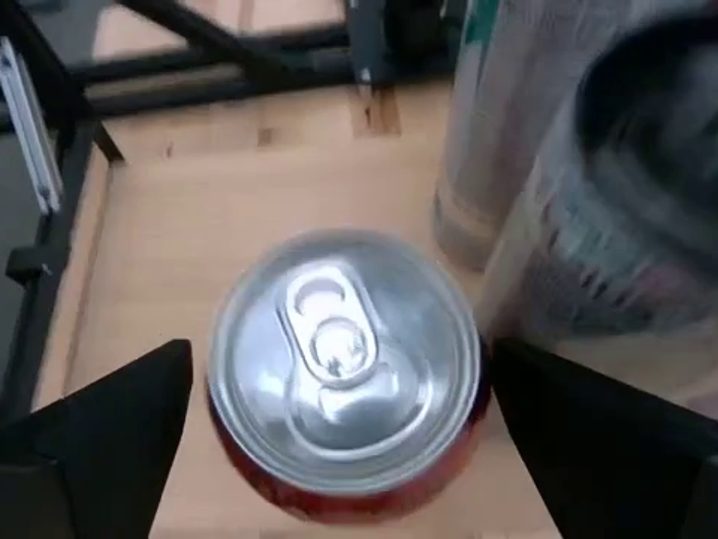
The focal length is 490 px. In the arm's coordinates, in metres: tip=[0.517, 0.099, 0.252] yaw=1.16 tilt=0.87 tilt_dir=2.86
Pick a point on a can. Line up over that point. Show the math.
Can: at (350, 391)
Spot straight below the gripper: (346, 355)
Offset right in the image: about 0.002 m
Offset up in the image: about -0.014 m
Image right, in the arm's axes = (cos(yaw), sin(yaw)) = (cos(1.16), sin(1.16)) = (0.399, 0.917)
Image up, in the arm's axes = (-sin(yaw), cos(yaw)) = (-0.917, 0.399)
Move = offset right * image right + offset up * image up = 0.002 * (0.399, 0.917) + (-0.014) * (-0.917, 0.399) = (0.014, -0.004) m
Target = tip + move = (0.517, 0.099) + (0.014, -0.004) = (0.531, 0.095) m
Distance to move = sqrt(0.014^2 + (-0.004)^2) = 0.015 m
Lined up before the move (within 0.02 m)? 0.015 < 0.02, so yes
